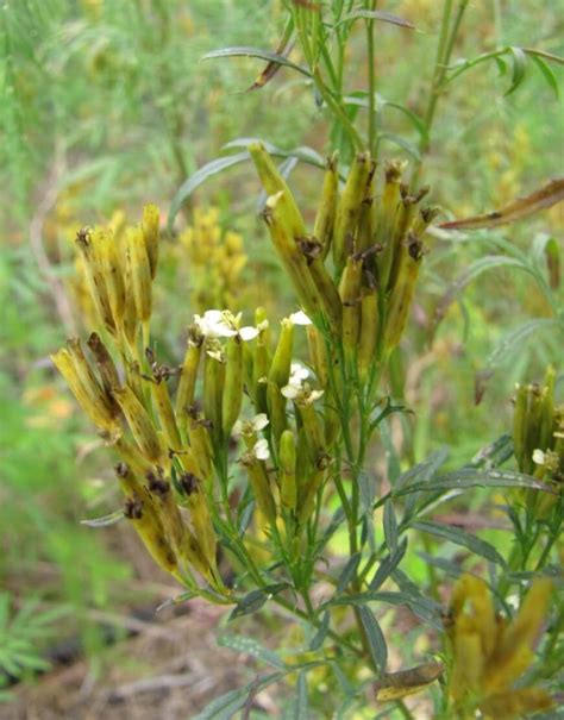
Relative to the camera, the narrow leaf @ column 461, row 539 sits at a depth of 5 in.
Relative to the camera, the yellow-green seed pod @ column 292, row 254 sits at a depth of 5 in.
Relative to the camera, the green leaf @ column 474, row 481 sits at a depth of 5 in.
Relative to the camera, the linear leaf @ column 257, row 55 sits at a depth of 5 in.
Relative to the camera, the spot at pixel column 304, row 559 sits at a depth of 5 in.
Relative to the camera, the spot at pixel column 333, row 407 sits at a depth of 5 in.
